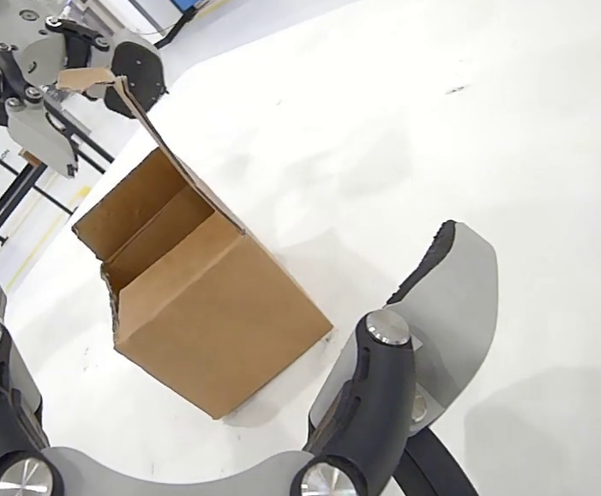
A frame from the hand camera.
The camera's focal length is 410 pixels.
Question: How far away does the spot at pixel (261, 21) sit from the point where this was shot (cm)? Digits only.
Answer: 281.1

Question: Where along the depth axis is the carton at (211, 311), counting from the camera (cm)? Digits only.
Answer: 18.4

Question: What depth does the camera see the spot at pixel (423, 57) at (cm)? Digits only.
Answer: 30.7

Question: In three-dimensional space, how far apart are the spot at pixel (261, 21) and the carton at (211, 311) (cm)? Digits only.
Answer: 310.1

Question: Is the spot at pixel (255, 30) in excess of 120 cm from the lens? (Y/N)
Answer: Y

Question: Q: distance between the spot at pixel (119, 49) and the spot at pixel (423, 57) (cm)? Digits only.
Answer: 21.5

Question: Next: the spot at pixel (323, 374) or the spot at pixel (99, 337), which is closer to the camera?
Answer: spot at pixel (323, 374)

